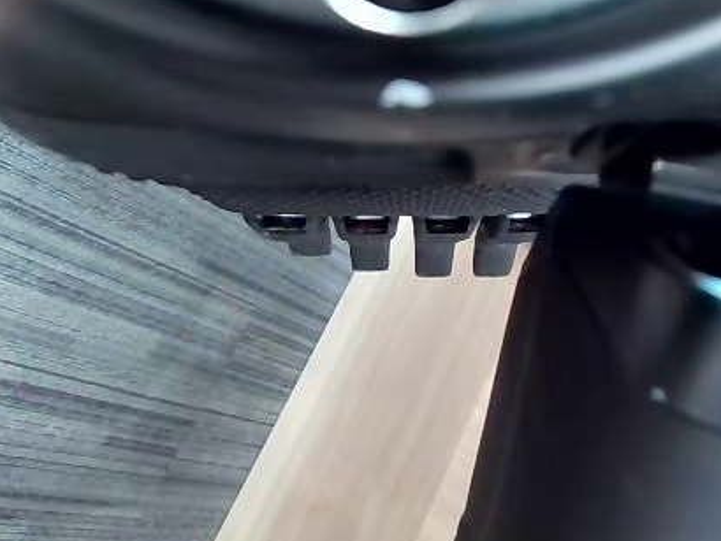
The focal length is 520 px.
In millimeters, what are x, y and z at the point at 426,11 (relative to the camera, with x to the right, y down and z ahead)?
(6, -23, 47)

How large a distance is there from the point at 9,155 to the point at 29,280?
11.5 centimetres

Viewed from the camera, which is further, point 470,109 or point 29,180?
point 29,180

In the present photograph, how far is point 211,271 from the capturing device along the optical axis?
646 millimetres

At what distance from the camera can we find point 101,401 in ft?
1.97

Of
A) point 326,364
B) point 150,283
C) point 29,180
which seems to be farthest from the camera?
point 326,364

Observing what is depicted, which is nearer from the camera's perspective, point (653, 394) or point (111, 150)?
point (653, 394)

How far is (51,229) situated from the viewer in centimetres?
53.1

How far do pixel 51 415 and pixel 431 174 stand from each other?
0.62 meters

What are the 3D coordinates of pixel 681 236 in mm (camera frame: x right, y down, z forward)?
(31, -3, 49)

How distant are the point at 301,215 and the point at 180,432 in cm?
64.1

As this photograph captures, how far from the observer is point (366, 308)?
74.6 cm

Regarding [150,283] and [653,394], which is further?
[150,283]

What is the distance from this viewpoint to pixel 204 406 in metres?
0.69

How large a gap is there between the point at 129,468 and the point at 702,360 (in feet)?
2.32

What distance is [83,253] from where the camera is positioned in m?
0.56

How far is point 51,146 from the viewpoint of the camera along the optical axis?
6.6cm

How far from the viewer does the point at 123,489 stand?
642 mm

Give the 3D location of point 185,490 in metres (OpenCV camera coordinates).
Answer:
(-0.224, 0.285, 0.696)

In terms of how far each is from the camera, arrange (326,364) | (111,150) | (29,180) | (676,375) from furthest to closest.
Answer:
(326,364) > (29,180) > (111,150) > (676,375)

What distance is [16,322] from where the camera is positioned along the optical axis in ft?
1.75

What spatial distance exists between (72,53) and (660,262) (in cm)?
5.7

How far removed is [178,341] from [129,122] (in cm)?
61.9
